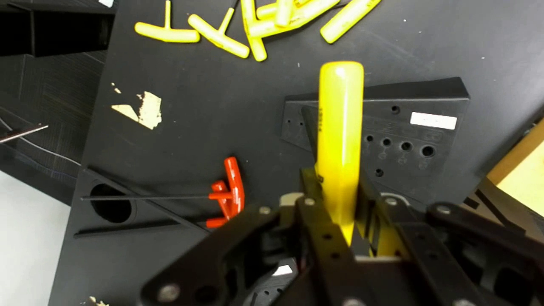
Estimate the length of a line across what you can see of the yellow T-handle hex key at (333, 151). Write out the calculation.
True size ≈ 2.0 cm
Edge pixels: (317, 151), (359, 153)
Size in the image = √((359 − 317)² + (153 − 151)²) = 42 px
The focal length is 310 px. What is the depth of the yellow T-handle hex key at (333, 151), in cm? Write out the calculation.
Depth = focal length × true size / size in the image = 310 × 2.0 / 42 = 14.8 cm
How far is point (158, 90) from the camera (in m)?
0.421
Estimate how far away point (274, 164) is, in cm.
43.3
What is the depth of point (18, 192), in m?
1.340
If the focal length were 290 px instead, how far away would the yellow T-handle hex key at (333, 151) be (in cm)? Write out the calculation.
Depth = focal length × true size / size in the image = 290 × 2.0 / 42 = 13.8 cm
